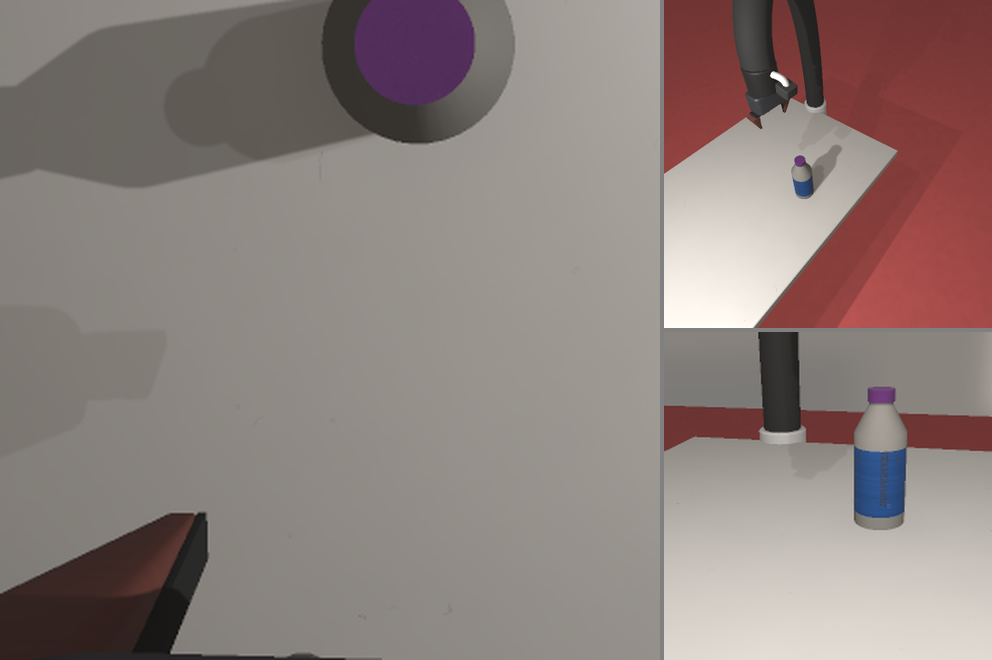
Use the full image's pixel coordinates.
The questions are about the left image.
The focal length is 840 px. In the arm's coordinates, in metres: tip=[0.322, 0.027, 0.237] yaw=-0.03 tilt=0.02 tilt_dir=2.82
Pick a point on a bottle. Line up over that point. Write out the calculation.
Bottle: at (418, 45)
Where the gripper would land: (445, 206)
Error right in the picture ≈ -0.011 m
Error up in the picture ≈ 0.066 m
Picture right, in the arm's axes = (cos(yaw), sin(yaw)) = (cos(-0.03), sin(-0.03)) = (1.000, -0.030)
Picture up, in the arm's axes = (-sin(yaw), cos(yaw)) = (0.030, 1.000)
Move = error right · picture right + error up · picture up = -0.011 · (1.000, -0.030) + 0.066 · (0.030, 1.000) = (-0.009, 0.066) m
Goal = tip + move = (0.322, 0.027) + (-0.009, 0.066) = (0.313, 0.093) m
Distance to move = √((-0.009)² + 0.066²) = 0.067 m
Lined up to begin with (within 0.02 m)? 0.067 ≥ 0.02, so no
